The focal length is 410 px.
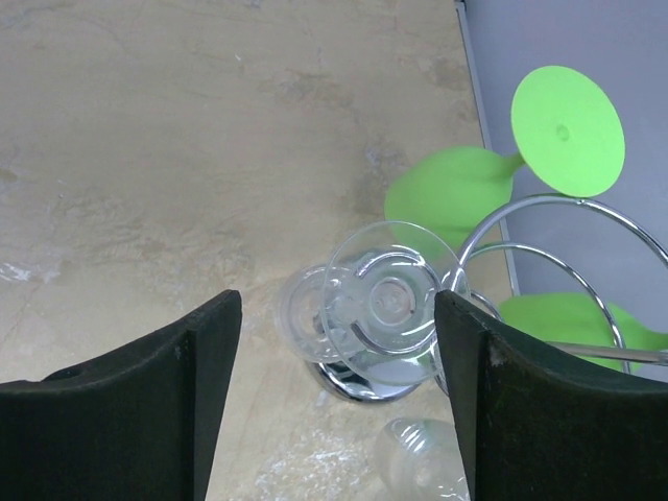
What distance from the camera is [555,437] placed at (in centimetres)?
6.6

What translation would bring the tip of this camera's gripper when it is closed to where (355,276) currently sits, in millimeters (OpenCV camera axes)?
(7, -7, 22)

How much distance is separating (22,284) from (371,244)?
0.31 metres

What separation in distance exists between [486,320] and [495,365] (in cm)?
2.0

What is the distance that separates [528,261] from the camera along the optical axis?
1.705ft

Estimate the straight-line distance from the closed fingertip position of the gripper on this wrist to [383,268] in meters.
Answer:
0.03

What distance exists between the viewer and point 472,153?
0.940ft

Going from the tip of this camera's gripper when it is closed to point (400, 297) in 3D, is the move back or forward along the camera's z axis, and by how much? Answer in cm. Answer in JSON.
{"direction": "forward", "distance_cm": 2.5}

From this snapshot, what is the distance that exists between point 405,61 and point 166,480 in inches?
19.73

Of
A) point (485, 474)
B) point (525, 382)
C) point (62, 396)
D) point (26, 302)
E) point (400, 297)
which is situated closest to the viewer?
point (62, 396)

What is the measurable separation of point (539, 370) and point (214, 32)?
453 mm

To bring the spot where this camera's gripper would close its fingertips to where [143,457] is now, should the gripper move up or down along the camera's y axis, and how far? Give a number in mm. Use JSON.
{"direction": "down", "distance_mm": 22}

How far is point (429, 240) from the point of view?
0.594 feet

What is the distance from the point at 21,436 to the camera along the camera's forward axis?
0.05 m

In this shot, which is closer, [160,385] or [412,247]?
[160,385]

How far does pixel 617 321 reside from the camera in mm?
266

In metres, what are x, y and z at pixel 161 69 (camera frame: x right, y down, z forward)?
(-0.174, -0.180, 0.392)

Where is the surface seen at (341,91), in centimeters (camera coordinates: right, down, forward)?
(0.1, -18.2, 45.1)

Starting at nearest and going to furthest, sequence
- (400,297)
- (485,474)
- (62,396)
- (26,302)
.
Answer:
(62,396), (485,474), (400,297), (26,302)

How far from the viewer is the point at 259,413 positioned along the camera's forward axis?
37.2 cm

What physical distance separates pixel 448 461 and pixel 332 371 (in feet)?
0.46

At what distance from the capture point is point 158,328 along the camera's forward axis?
35.7 centimetres

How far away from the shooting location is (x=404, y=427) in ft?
1.05

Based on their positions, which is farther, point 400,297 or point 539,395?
point 400,297

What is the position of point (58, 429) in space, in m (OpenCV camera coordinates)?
(-0.038, 0.023, 0.054)

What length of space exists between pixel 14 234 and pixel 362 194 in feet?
1.03

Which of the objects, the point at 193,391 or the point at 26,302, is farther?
the point at 26,302
